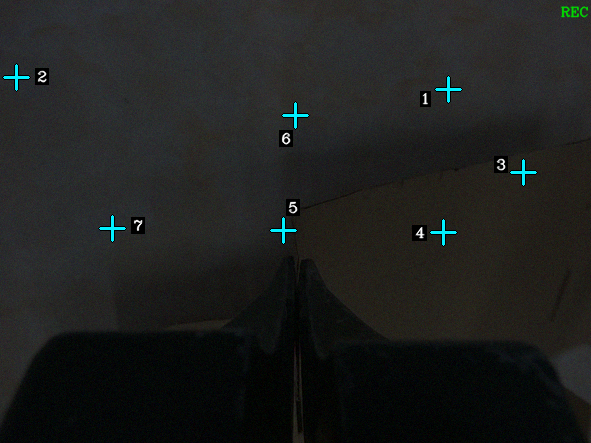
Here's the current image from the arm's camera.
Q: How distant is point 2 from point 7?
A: Approximately 92 millimeters
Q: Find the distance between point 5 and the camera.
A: Approximately 250 millimeters
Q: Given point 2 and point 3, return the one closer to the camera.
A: Point 2
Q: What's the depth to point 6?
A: Approximately 234 millimeters
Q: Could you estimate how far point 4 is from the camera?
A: Approximately 281 millimeters
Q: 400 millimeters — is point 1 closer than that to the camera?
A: Yes
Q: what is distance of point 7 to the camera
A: Approximately 216 millimeters
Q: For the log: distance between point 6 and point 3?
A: Approximately 196 millimeters
